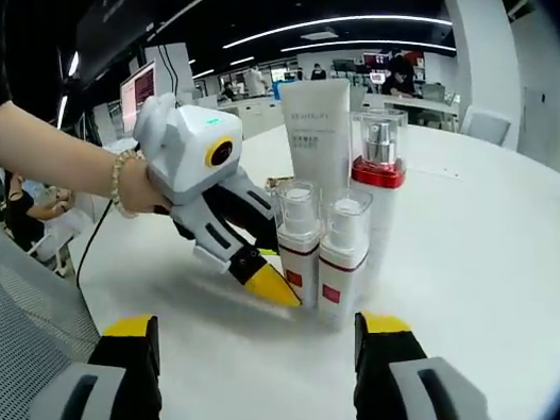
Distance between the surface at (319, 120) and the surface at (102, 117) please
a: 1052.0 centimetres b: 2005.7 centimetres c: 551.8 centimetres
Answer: c
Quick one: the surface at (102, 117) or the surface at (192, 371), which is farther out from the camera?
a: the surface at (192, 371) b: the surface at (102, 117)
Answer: b
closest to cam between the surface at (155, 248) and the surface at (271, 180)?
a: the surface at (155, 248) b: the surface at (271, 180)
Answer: a
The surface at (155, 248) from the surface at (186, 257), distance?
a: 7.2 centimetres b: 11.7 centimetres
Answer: a
